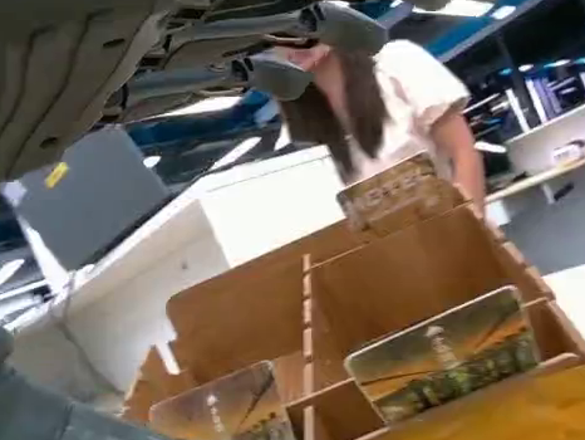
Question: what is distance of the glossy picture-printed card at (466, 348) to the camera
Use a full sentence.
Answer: From where the picture was taken, the glossy picture-printed card at (466, 348) is about 162 mm away.

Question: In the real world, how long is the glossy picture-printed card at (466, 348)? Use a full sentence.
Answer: Judging from the image, the glossy picture-printed card at (466, 348) is about 53 mm long.

